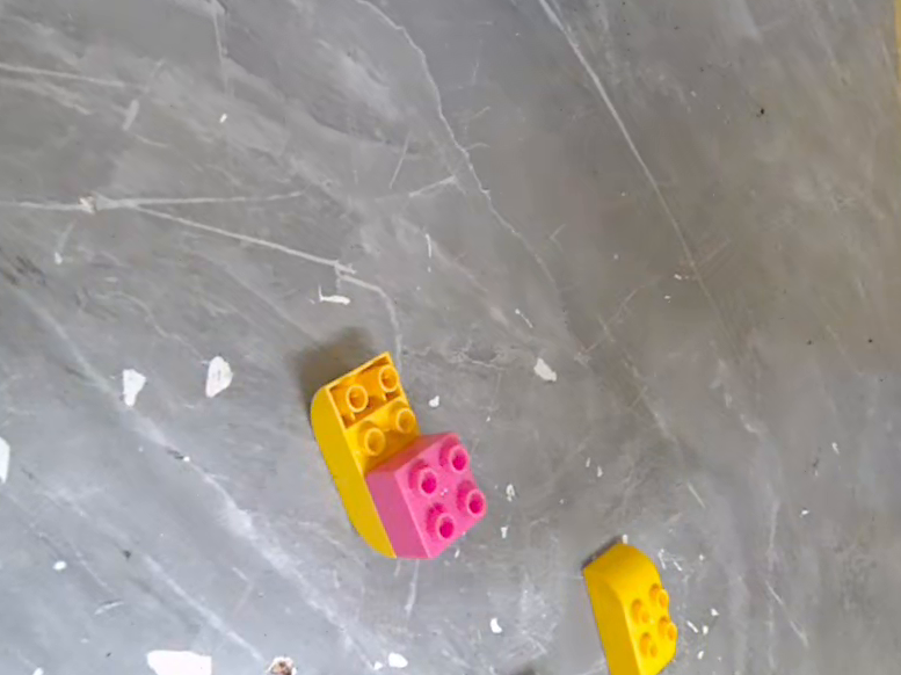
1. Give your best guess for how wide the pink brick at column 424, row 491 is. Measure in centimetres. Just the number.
3.6
